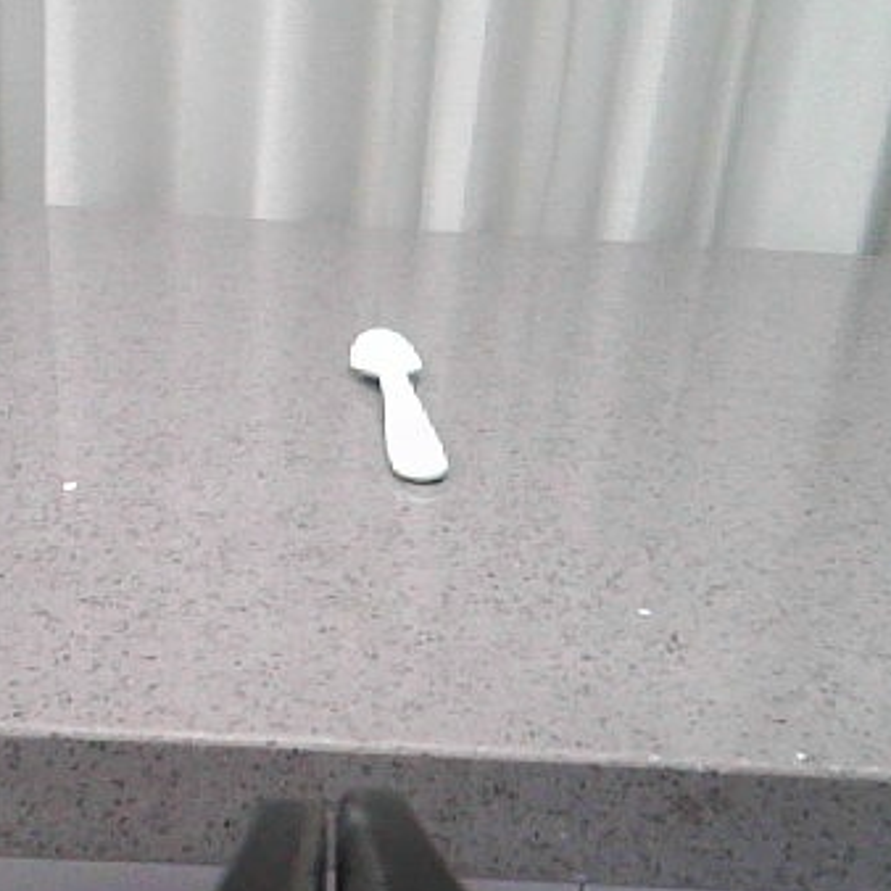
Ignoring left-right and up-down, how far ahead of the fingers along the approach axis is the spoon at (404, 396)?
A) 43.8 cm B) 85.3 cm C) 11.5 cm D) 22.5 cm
A
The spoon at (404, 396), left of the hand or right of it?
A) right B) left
A
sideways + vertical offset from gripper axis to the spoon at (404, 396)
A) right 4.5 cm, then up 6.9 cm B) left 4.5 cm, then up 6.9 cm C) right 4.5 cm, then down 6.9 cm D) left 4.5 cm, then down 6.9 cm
C
